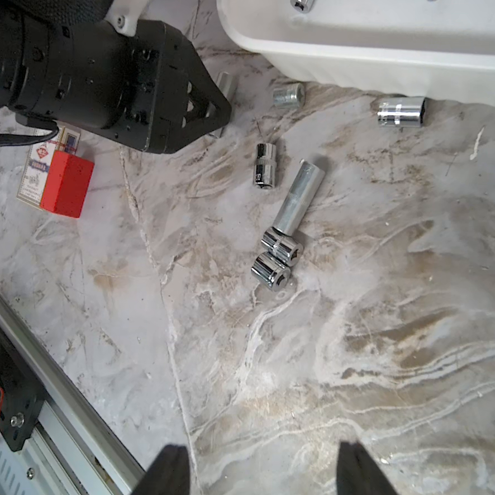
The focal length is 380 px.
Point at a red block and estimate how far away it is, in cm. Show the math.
Location: (68, 170)
Endpoints: (58, 213), (74, 155)
Size in the image = sqrt((74 - 58)^2 + (213 - 155)^2) = 60 px
Actual size ≈ 5.8 cm
Distance = focal length * actual size / size in the image = 380 * 5.8 / 60 = 36.7 cm
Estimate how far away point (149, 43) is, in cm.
20.5
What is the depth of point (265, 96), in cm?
30.0
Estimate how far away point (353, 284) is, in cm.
24.5
